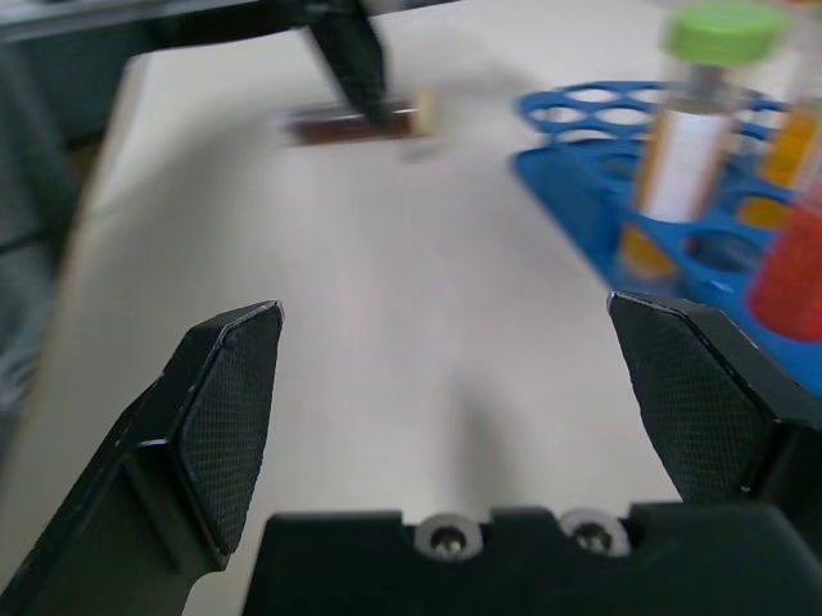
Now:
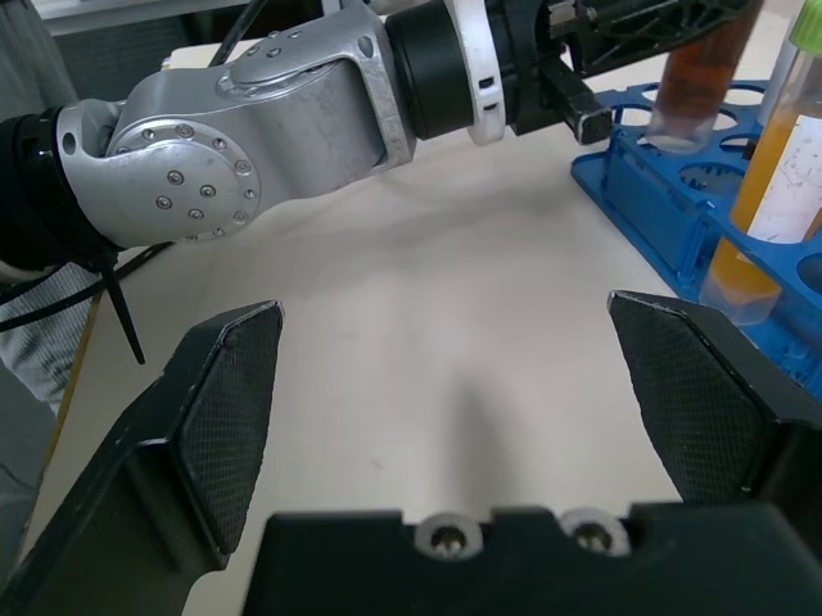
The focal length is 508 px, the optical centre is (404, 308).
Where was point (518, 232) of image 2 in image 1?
[458, 222]
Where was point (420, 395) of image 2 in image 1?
[361, 368]
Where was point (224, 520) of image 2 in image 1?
on the gripper
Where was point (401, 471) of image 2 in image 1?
[341, 433]
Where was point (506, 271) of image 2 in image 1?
[445, 257]
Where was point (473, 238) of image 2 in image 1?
[416, 228]
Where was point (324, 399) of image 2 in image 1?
hidden
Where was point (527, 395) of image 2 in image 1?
[457, 365]
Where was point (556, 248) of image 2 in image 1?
[492, 235]
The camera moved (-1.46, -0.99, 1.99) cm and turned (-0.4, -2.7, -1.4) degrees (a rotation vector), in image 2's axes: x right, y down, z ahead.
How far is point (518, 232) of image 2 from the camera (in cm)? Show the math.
Same point in image 1: (458, 222)
Lens distortion: small
Corrected for the turn = (458, 222) rotated by (0.4, 2.7, 1.4) degrees = (485, 219)
Parallax in x = 485 − 518 = -33 px
Pixels from centre = 485 − 404 = 81 px
Depth = (focal length × move right − pixels from centre × move ahead) / parallax = (508 × (-1.46) − 81 × 1.99) / (-33) = (-741.68 − 161.19) / (-33) = -902.87 / (-33) = 27.4 cm
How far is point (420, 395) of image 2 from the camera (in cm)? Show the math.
Same point in image 1: (361, 368)
Lens distortion: small
Corrected for the turn = (361, 368) rotated by (0.4, 2.7, 1.4) degrees = (384, 363)
Parallax in x = 384 − 420 = -36 px
Pixels from centre = 384 − 404 = -20 px
Depth = (focal length × move right − pixels from centre × move ahead) / parallax = (508 × (-1.46) − (-20) × 1.99) / (-36) = (-741.68 − (-39.8)) / (-36) = -701.88 / (-36) = 19.5 cm
